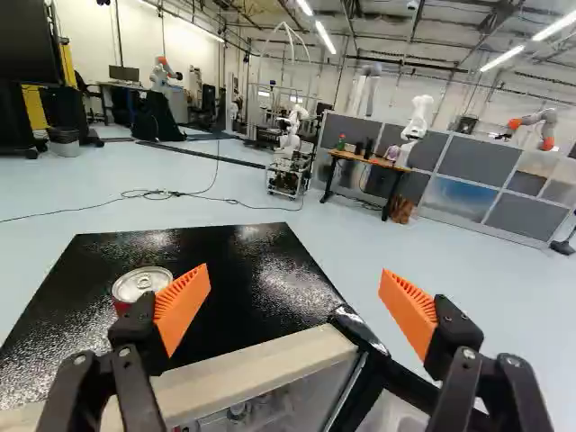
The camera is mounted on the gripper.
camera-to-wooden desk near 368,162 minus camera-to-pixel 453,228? -0.43 metres
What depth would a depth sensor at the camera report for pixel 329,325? 0.35 metres
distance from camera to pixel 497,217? 2.93 metres
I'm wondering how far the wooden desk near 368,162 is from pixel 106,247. 2.76 metres
